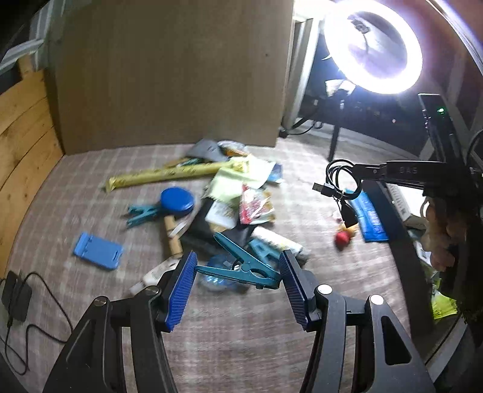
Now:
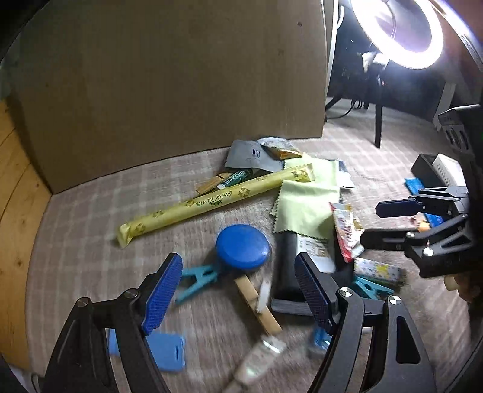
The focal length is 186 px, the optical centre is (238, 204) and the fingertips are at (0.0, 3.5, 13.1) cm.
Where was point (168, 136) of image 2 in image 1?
[157, 128]
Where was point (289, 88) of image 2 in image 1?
[250, 105]
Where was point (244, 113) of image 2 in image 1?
[215, 119]
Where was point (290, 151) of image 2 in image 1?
[237, 152]
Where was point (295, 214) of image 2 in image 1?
[219, 188]
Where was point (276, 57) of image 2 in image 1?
[244, 79]
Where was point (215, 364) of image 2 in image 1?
[135, 270]
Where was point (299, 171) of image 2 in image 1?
[236, 164]
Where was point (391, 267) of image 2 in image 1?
[293, 244]
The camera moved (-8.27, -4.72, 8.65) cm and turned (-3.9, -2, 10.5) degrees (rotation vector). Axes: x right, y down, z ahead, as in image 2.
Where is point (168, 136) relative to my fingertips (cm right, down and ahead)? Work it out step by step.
Match in image 1: (157, 128)
Lens distortion: too large to triangulate
Depth by eye: about 25.1 cm
Right of the camera: about -10.4 cm
Down from the camera: about -10.1 cm
From the fingertips = (right, down, depth) - fingertips = (-10.4, -10.1, 25.1) - (0.0, 3.5, 13.1) = (-10.4, -13.6, 12.0) cm
If I closed now, would that point be between the fingertips? no
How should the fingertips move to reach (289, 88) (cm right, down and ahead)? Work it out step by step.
Match in image 1: (250, 105)
Lens distortion: too large to triangulate
Depth by eye: about 23.5 cm
Right of the camera: about 7.8 cm
Down from the camera: about -17.7 cm
From the fingertips = (right, down, depth) - fingertips = (7.8, -17.7, 23.5) - (0.0, 3.5, 13.1) = (7.8, -21.2, 10.4) cm
If I closed now, would that point be between the fingertips? no
